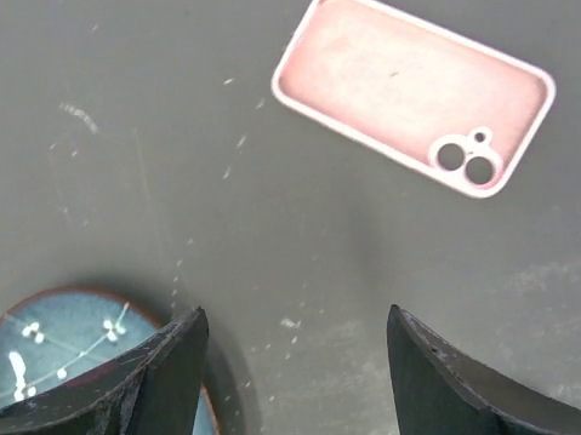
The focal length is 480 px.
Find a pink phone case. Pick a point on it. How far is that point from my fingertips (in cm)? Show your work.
Where the fingertips would meet: at (297, 319), depth: about 14.9 cm
Pink phone case: at (453, 108), depth: about 27.3 cm
Forward = object depth - fingertip depth = 27.3 - 14.9 = 12.4 cm
Right of the fingertips: about 8.7 cm
Down from the fingertips: about -10.5 cm
Total distance = sqrt(forward^2 + right^2 + down^2) = sqrt(12.4^2 + 8.7^2 + (-10.5)^2) = 18.4 cm
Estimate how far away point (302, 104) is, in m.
0.298
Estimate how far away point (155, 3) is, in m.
0.331
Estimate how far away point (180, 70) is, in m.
0.324
